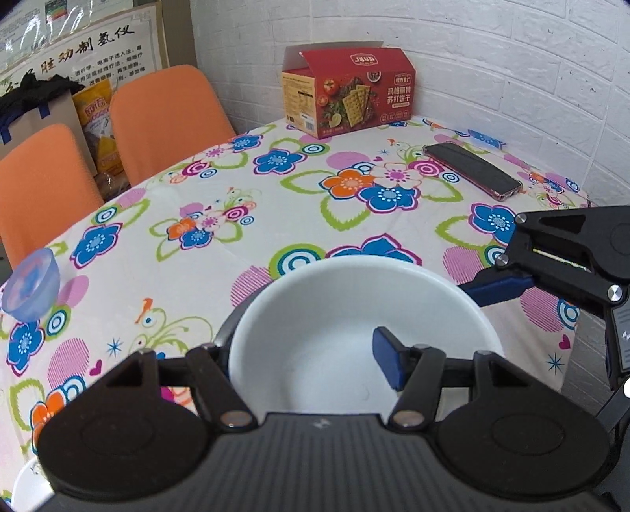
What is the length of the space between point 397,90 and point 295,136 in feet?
0.70

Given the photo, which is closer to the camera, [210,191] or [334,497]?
[334,497]

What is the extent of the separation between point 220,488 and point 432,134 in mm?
568

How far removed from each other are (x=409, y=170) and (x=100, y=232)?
44.0 cm

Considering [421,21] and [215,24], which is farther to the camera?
[215,24]

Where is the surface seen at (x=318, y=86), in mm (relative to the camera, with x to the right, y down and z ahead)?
(-11, -271, 397)

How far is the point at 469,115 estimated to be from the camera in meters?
0.47

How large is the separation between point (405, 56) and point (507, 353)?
1.803ft

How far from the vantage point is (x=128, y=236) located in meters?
0.31

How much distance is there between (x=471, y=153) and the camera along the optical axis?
0.41m

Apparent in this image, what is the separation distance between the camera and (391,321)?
0.505ft

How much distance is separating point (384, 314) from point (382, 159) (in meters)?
0.32

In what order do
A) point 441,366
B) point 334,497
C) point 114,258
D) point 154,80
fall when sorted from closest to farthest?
point 334,497
point 441,366
point 114,258
point 154,80

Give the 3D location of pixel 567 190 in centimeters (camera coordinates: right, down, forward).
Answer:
(42.0, -12.4, 36.6)

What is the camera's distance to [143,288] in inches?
9.79

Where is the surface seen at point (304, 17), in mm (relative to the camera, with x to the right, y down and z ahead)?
(-54, -637, 567)

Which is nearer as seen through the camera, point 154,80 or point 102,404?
point 102,404

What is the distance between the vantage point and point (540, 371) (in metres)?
0.17

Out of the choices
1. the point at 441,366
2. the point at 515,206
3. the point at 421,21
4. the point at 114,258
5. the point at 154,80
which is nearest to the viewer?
the point at 441,366

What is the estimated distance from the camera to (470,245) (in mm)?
276

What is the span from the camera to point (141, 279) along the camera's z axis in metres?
0.26

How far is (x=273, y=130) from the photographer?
1.658 feet

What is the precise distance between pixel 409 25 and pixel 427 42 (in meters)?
0.05
